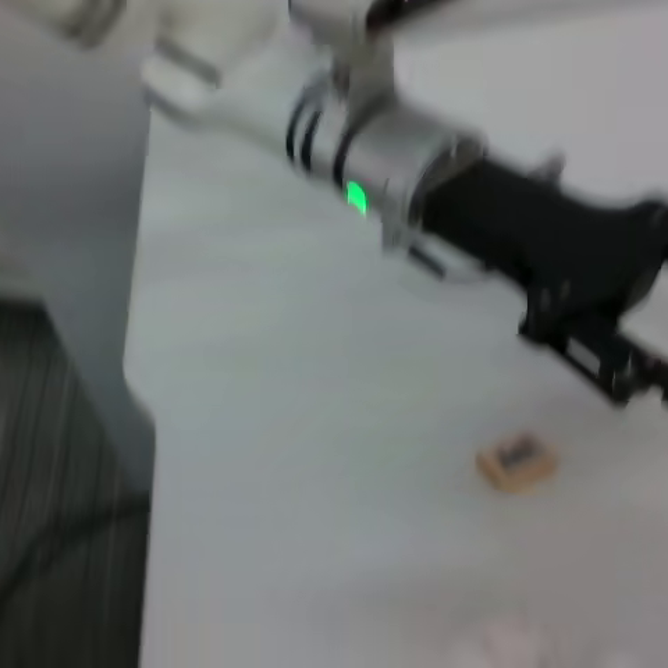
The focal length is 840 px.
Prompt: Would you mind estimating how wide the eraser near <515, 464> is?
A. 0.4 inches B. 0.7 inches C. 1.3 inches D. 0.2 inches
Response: C

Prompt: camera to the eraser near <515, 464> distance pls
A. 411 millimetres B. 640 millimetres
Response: A

